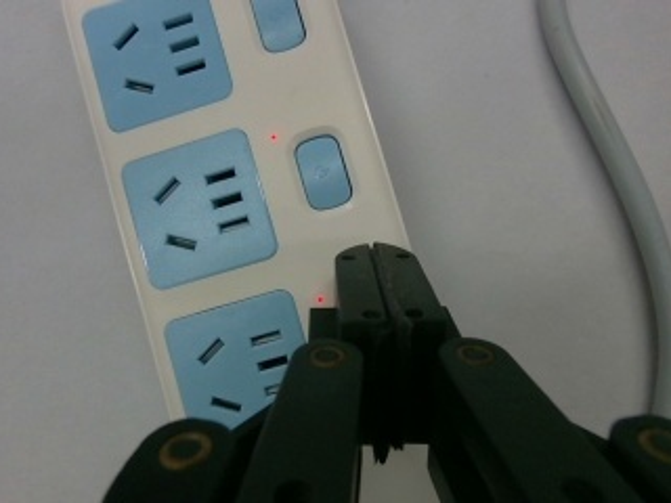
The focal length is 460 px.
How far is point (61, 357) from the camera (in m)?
0.148
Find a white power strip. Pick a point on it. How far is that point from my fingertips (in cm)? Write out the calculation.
Where the fingertips would meet: pixel (374, 282), depth ~ 11.4 cm
White power strip: pixel (250, 183), depth ~ 11.6 cm
Forward = object depth - fingertip depth = 11.6 - 11.4 = 0.2 cm
Right of the fingertips ~ -3.1 cm
Down from the fingertips ~ -2.5 cm
Straight-line distance = sqrt(forward**2 + right**2 + down**2) = sqrt(0.2**2 + (-3.1)**2 + (-2.5)**2) = 4.0 cm
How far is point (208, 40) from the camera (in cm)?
11.8
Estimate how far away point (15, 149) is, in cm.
15.2
